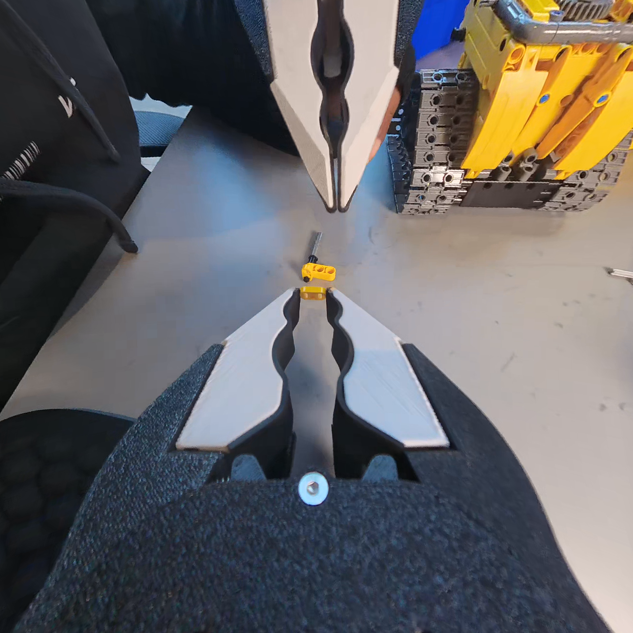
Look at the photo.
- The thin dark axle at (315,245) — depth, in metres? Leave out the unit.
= 0.213
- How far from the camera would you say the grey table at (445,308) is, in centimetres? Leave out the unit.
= 19.2
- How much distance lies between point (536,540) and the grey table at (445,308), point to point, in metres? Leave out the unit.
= 0.160
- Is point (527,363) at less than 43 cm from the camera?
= yes
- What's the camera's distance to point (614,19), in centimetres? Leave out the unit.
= 14.9
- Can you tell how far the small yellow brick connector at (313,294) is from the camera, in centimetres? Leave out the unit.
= 14.9
